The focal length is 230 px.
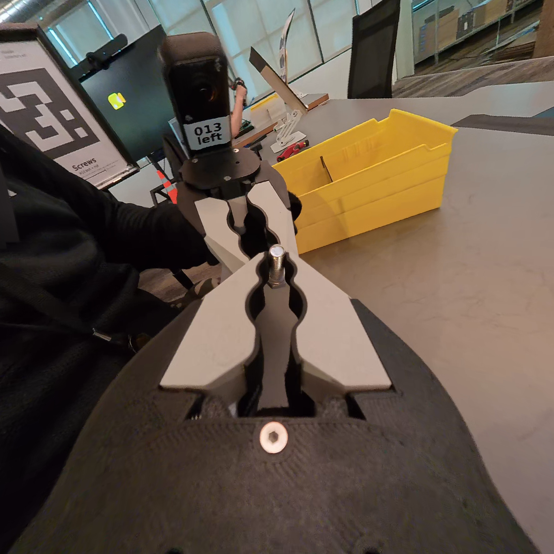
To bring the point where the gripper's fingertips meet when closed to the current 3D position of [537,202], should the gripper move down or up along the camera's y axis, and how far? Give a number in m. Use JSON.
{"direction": "up", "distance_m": 0.074}

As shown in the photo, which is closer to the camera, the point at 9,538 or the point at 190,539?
the point at 190,539

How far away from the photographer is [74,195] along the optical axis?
327 millimetres

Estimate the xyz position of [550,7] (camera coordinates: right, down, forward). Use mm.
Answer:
(2421, -2383, 2056)

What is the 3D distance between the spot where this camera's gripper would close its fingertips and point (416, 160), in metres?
0.25

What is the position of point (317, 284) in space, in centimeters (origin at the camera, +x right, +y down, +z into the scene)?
(1.8, 0.3, 10.4)

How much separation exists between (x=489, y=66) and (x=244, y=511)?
4458 mm

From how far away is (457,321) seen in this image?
0.22 metres

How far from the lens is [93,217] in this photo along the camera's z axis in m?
0.35

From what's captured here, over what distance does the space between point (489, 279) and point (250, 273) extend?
0.843 ft

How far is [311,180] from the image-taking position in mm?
501

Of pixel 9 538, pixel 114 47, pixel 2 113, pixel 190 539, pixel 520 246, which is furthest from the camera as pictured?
pixel 114 47

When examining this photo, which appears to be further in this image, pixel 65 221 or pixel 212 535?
pixel 65 221

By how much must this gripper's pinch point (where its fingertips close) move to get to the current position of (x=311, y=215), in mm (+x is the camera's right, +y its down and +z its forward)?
(51, -76, 192)

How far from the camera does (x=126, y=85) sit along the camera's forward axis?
2816 millimetres

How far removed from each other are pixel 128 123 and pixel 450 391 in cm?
406.4

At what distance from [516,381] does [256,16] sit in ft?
18.07

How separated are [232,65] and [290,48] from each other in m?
1.04

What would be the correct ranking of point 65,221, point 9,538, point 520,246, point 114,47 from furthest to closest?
point 114,47 > point 65,221 > point 520,246 > point 9,538

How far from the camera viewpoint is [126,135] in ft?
10.09

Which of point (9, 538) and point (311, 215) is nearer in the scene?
point (9, 538)

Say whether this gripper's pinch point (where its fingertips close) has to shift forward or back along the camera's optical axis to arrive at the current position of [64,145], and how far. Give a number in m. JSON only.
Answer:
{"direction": "forward", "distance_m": 0.388}

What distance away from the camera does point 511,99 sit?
486 mm

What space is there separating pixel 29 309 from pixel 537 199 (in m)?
0.54

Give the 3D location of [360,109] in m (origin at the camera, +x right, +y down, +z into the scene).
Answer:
(0.368, -0.738, 1.024)

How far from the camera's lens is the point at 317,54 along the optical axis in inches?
159.47

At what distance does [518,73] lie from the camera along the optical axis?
2.24 m
